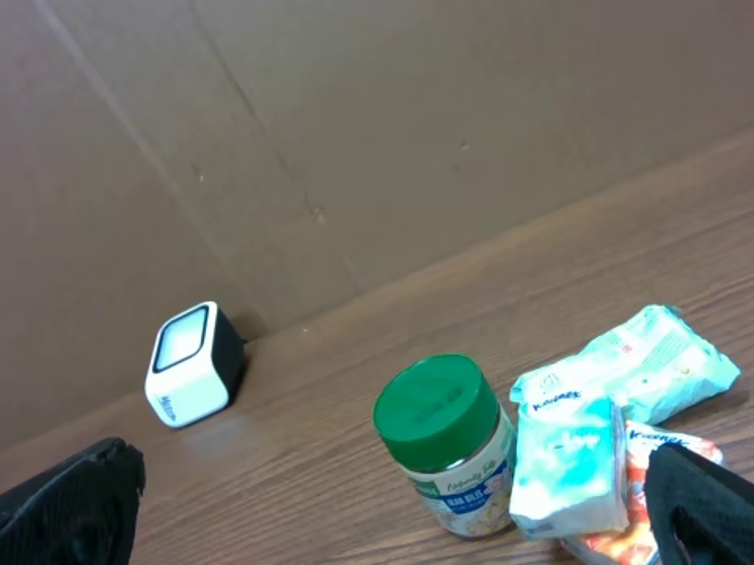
How long does the jar measure from end to end, in inches? Tell me briefly.
Around 4.0in long.
Can you tell how far the smaller tissue pack located at 651,361 is from the camera, in inches? Tell me briefly.
The camera is 11.7in from the smaller tissue pack located at 651,361.
How far should the jaws open to grab the jar, in inches? Tell me briefly.
Maybe 2.4in.
How far away from the viewer does the jar sit, in inches? Tell me briefly.
It's 10.0in away.
